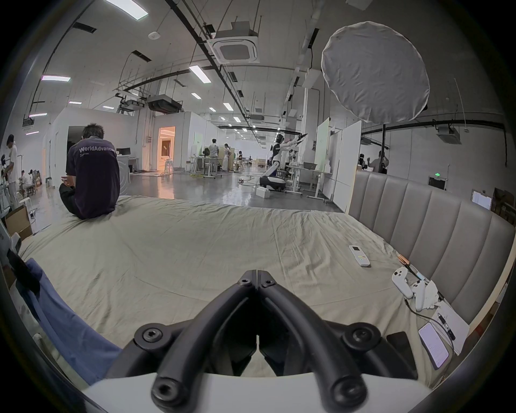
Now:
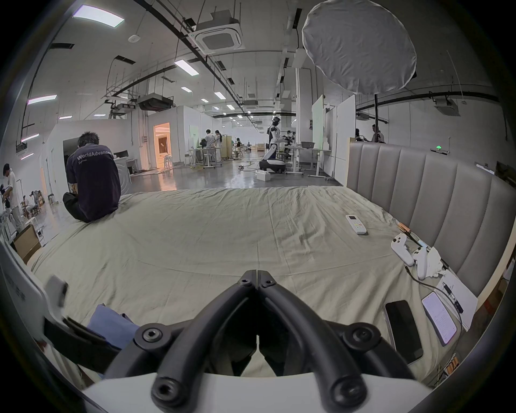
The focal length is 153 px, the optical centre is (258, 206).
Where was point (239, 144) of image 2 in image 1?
[240, 157]
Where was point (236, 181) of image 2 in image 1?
[234, 194]
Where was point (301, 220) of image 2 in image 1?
[306, 248]
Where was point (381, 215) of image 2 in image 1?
[382, 246]
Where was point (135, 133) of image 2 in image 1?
[141, 132]
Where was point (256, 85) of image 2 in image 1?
[265, 101]
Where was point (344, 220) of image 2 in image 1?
[348, 250]
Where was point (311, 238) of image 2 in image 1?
[317, 268]
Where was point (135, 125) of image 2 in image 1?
[141, 124]
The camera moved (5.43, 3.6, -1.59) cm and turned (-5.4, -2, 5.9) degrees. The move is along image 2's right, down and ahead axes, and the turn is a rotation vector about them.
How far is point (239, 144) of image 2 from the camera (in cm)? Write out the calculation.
Same point in image 1: (240, 157)
Lens distortion: small
Without the rotation = (240, 157) rotated by (5.4, 2, -5.9) degrees = (239, 143)
Parallax in y = 143 - 144 = -1 px, too small to triangulate
Estimated depth ≈ 654.7 cm
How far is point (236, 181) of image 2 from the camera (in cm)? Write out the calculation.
Same point in image 1: (234, 194)
Lens distortion: small
Without the rotation = (234, 194) rotated by (5.4, 2, -5.9) degrees = (237, 182)
Parallax in x = 237 - 236 = 1 px, too small to triangulate
Estimated depth ≈ 351.0 cm
